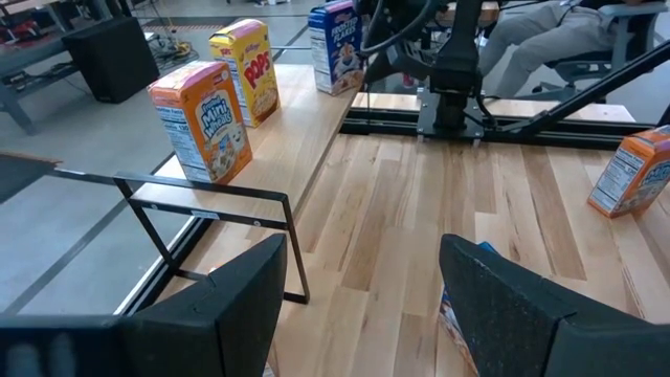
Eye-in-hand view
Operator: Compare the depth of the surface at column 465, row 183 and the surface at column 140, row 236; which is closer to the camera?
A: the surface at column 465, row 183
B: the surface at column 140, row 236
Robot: A
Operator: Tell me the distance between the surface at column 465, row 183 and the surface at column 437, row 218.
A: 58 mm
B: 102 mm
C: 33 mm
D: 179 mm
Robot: B
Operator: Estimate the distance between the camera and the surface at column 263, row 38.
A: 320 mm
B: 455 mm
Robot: B
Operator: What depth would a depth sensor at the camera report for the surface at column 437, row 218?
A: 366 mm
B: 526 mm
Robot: B
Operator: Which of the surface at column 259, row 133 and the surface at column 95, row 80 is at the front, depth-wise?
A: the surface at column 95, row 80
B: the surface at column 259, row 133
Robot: B
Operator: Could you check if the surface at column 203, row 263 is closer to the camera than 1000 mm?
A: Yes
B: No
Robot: A
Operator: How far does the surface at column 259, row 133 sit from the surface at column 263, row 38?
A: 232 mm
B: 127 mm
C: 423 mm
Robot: B
